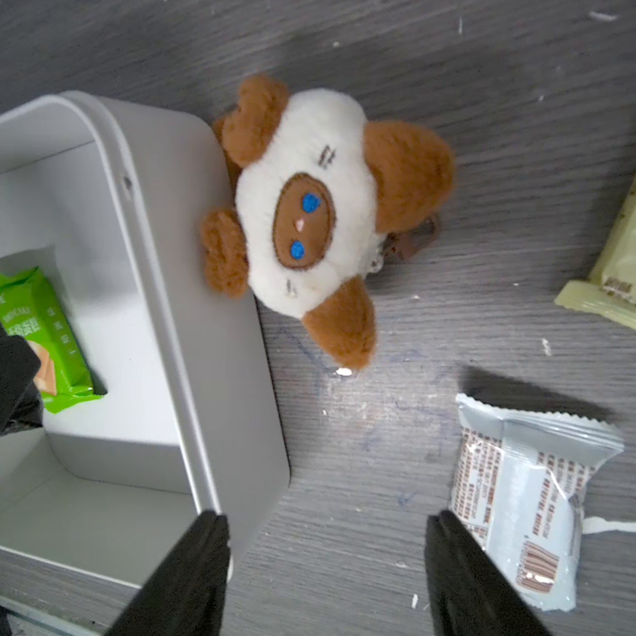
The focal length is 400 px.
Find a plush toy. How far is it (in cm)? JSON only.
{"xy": [340, 179], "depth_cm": 12.1}
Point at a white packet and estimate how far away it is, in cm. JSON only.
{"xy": [529, 460], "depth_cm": 14.3}
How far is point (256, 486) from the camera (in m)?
0.172
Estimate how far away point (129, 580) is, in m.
0.182
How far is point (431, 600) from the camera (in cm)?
8.2
